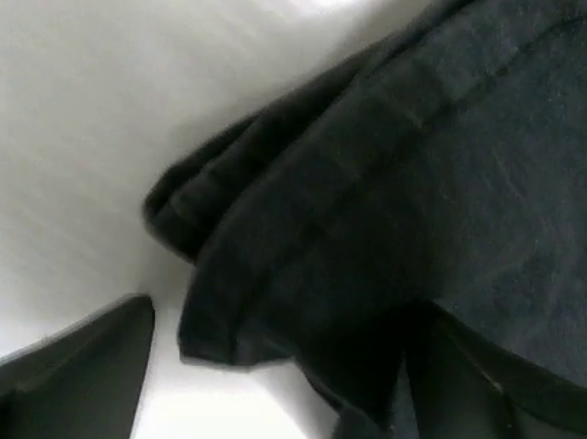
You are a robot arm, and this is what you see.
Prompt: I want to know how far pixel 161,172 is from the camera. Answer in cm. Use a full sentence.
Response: As far as I can tell, pixel 161,172 is 12.4 cm from the camera.

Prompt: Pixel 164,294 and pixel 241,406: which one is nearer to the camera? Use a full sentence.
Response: Looking at pixel 164,294 and pixel 241,406, what sits nearer the lens is pixel 164,294.

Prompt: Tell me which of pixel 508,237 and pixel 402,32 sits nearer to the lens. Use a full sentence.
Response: When pixel 508,237 and pixel 402,32 are compared by distance to the camera, the closer is pixel 402,32.

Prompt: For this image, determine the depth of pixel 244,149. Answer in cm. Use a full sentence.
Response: The depth at pixel 244,149 is 11.7 cm.

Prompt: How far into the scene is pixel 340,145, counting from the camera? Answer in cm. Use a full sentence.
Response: The image puts pixel 340,145 at a depth of 11.6 cm.

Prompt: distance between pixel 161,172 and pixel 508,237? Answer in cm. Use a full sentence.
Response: The actual distance between pixel 161,172 and pixel 508,237 is close to 8.1 cm.

